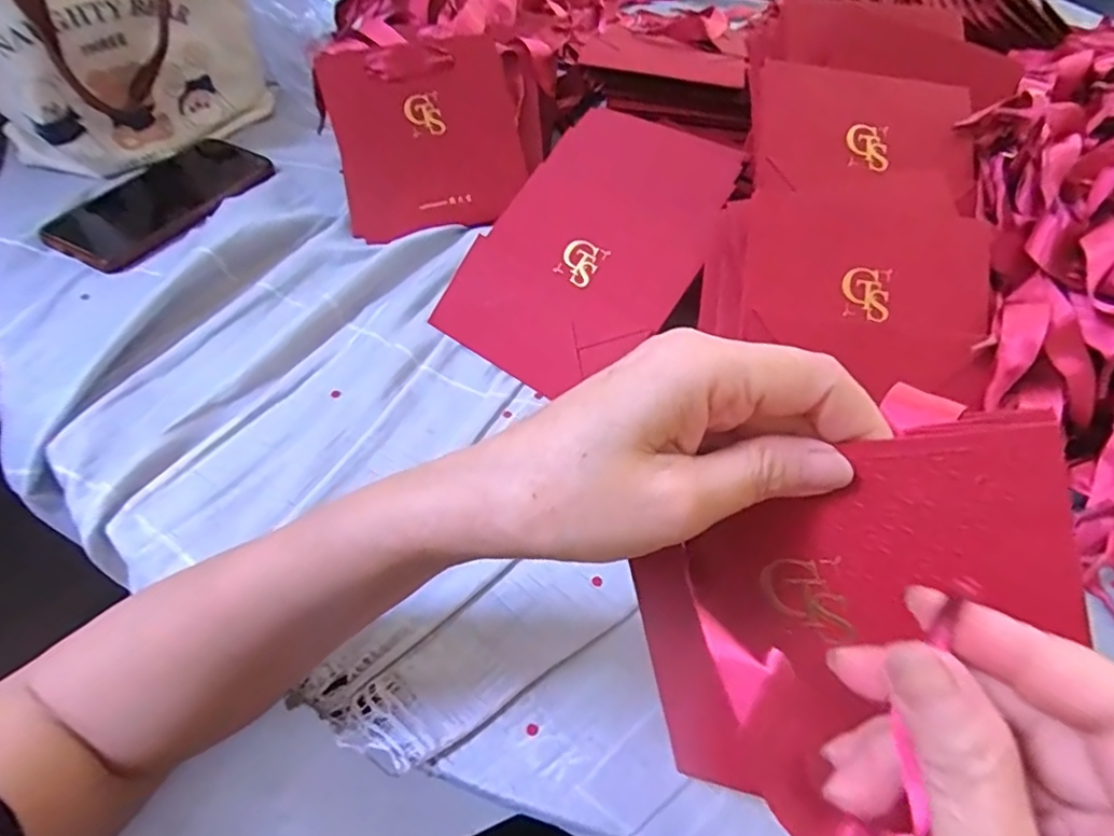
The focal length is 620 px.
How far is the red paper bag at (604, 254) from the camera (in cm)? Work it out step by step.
Edges: (679, 130), (514, 378)
Physical size ≈ 20.4 cm
Size in pixels = sqrt((679 - 514)^2 + (378 - 130)^2) = 298 px
Depth = focal length * physical size / size in pixels = 620 * 20.4 / 298 = 42.4 cm
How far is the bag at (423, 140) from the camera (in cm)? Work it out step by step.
Edges: (409, 45), (444, 225)
Physical size ≈ 14.4 cm
Size in pixels = sqrt((444 - 409)^2 + (225 - 45)^2) = 183 px
Depth = focal length * physical size / size in pixels = 620 * 14.4 / 183 = 48.8 cm
